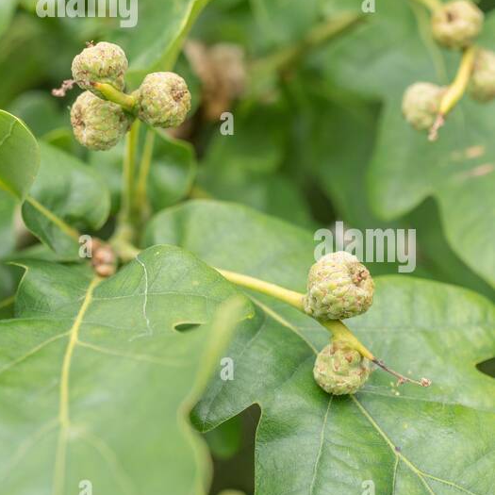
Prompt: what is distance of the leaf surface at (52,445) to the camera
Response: Somewhere near 22.2 centimeters.

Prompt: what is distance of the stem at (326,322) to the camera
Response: Somewhere near 25.6 centimeters.

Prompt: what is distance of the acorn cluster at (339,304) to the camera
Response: Somewhere near 25.1 centimeters.

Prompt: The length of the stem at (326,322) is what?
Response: Roughly 4.8 centimeters.

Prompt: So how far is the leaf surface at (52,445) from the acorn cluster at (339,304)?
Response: approx 5.1 centimeters

